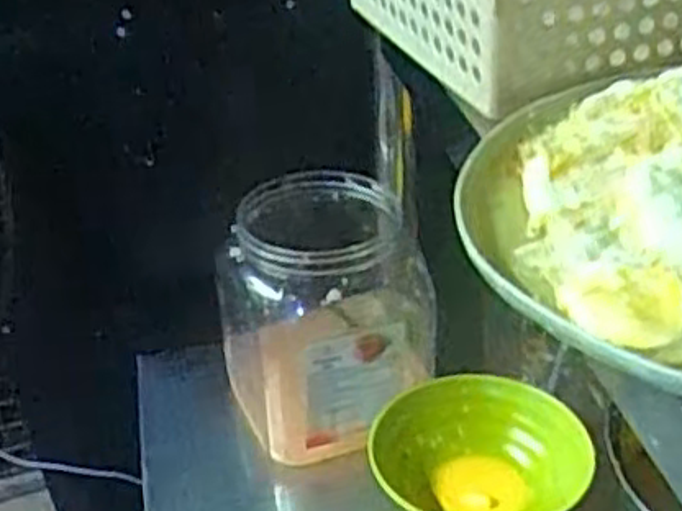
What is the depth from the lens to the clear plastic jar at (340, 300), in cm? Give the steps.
Opposite edges: (318, 170), (318, 464)
True size parallel to the image plane ≈ 21.7 cm
Size in pixels = 464 - 170 = 294 px
Focal length ≈ 990 px
Distance = focal length * true size / size in pixels = 990 * 21.7 / 294 = 73.1 cm
